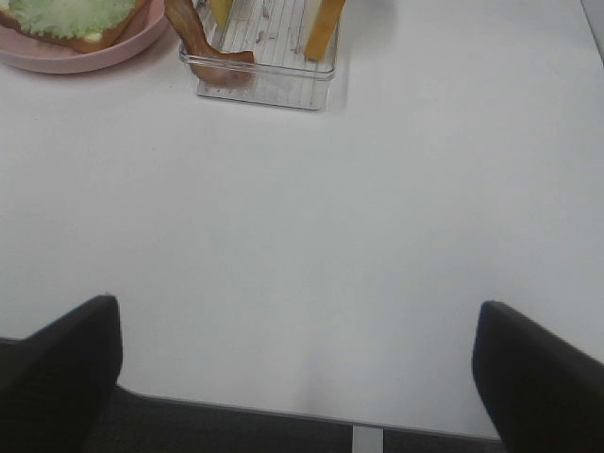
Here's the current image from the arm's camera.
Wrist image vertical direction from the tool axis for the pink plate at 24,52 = up
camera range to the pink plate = 43.6 centimetres
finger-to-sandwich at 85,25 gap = 41.4 centimetres
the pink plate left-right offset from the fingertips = left 24.7 centimetres
